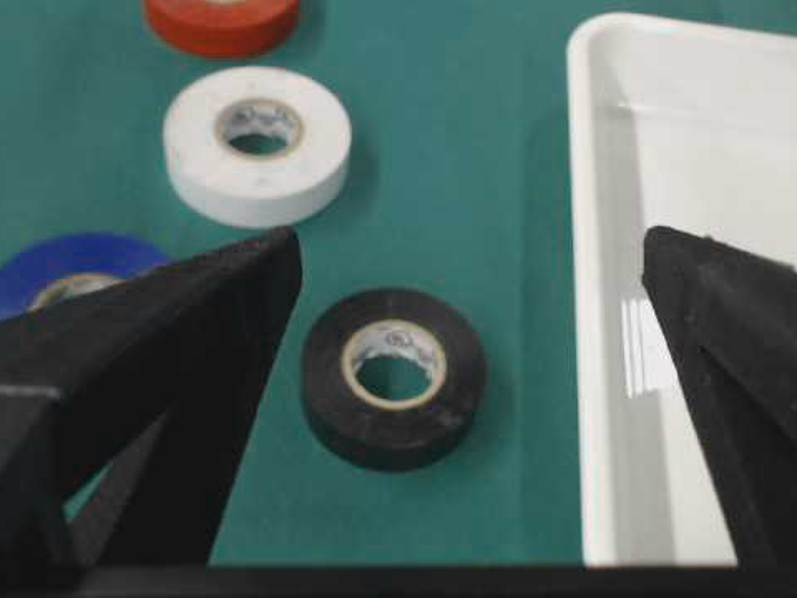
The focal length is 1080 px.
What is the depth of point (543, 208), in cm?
46.3
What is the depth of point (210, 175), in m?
0.417
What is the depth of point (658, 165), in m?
0.493
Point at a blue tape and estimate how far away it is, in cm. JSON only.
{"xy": [87, 253], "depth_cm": 38.7}
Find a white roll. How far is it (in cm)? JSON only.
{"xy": [263, 103], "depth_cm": 45.1}
